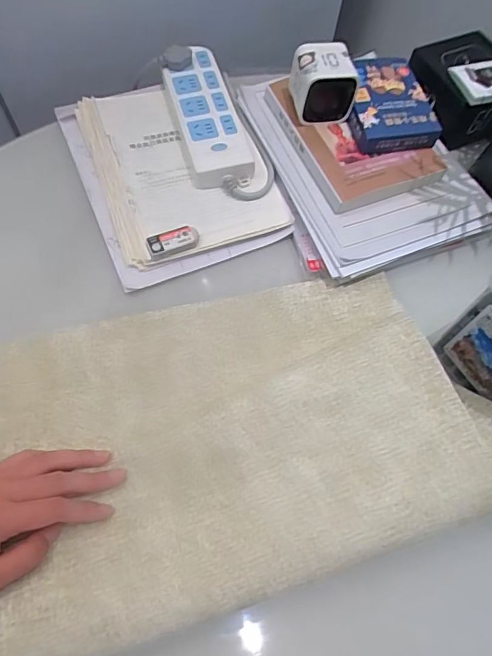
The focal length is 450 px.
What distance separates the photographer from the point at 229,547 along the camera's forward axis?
0.364 metres

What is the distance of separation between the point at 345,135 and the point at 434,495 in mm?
410

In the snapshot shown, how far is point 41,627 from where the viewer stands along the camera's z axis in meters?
0.340

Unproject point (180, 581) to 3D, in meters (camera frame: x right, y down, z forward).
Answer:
(-0.051, 0.198, 0.352)

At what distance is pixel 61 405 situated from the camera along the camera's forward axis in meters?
0.446

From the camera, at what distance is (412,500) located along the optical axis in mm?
372

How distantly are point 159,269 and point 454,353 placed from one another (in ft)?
1.070

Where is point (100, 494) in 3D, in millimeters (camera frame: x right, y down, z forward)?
(-128, 147, 399)

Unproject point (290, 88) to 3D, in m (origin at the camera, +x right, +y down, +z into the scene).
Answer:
(0.053, -0.290, 0.546)

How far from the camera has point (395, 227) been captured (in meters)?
0.519

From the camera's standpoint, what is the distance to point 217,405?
0.424 metres

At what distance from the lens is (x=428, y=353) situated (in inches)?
16.54

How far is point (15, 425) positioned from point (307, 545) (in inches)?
11.54

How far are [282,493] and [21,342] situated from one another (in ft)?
1.008

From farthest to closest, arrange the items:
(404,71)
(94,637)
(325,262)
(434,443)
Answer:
(404,71) → (325,262) → (434,443) → (94,637)

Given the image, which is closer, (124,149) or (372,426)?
(372,426)

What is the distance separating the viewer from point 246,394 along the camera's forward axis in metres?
0.423

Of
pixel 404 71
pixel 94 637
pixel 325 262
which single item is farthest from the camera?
pixel 404 71

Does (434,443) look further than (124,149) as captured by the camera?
No

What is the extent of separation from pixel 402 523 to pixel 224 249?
0.336 meters

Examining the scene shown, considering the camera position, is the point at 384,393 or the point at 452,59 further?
the point at 452,59

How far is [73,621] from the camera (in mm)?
341

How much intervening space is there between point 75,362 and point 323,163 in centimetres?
35.7
